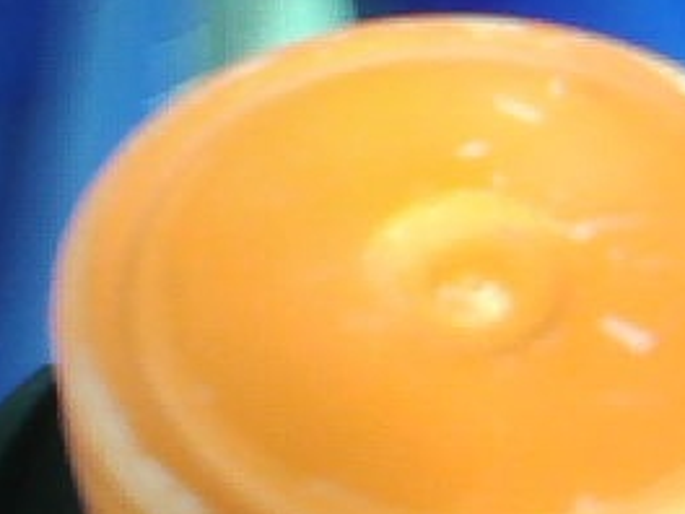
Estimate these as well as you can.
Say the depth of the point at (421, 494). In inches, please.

3.0in

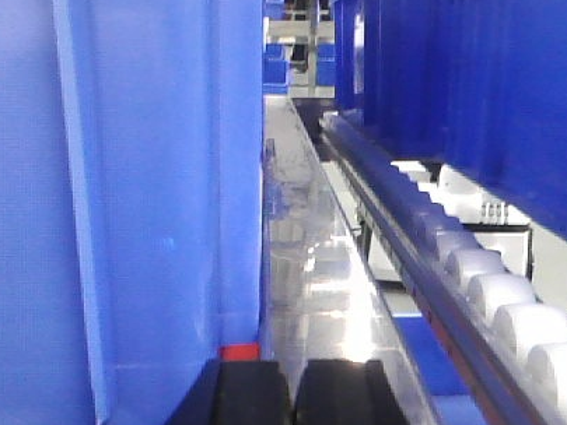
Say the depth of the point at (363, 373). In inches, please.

4.0in

